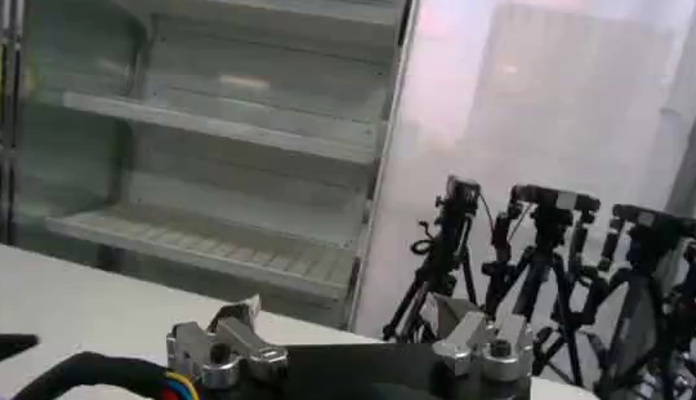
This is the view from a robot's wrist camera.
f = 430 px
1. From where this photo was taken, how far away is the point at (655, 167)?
About 104.8 cm
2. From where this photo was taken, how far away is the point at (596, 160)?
About 106.4 cm
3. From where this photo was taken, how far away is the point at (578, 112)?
About 105.6 cm
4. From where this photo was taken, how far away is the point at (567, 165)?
About 107.2 cm
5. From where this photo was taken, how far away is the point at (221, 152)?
About 119.9 cm
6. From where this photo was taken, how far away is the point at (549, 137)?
About 107.2 cm
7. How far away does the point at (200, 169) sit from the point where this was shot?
About 121.8 cm
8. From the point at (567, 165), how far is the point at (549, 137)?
About 8.3 cm
